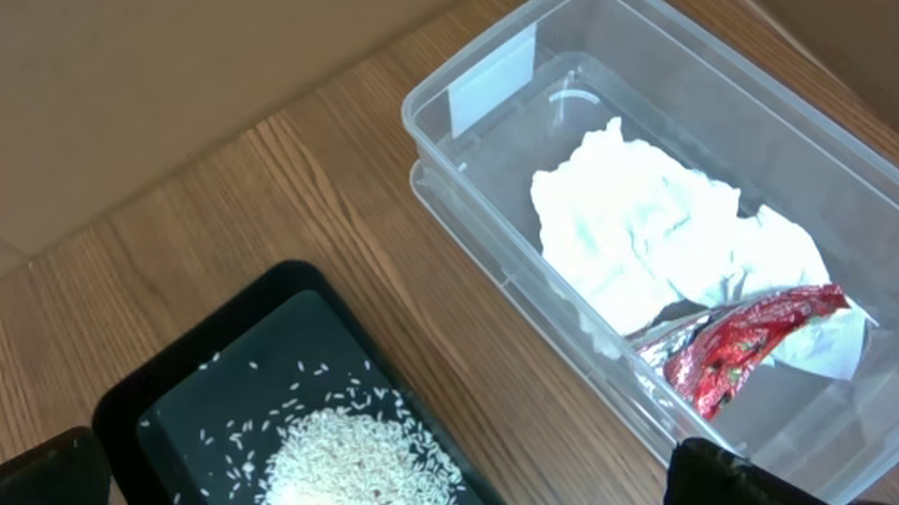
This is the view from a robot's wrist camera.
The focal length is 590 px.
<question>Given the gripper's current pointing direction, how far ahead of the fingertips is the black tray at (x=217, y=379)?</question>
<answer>The forward distance from the fingertips along the approach axis to the black tray at (x=217, y=379) is 272 millimeters.</answer>
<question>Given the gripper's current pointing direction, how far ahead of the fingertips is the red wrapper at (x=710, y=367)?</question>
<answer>The forward distance from the fingertips along the approach axis to the red wrapper at (x=710, y=367) is 226 millimeters.</answer>
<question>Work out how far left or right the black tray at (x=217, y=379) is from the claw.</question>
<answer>Taken left-right from the claw, the black tray at (x=217, y=379) is located 126 millimeters left.</answer>
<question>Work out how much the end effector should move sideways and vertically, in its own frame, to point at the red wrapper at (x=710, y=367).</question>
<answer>The in-plane displacement from the gripper axis to the red wrapper at (x=710, y=367) amounts to 200 millimeters right and 151 millimeters down.</answer>
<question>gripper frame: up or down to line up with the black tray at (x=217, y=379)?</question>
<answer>To aim directly at the black tray at (x=217, y=379), the end effector must shift, in its own frame, down.</answer>
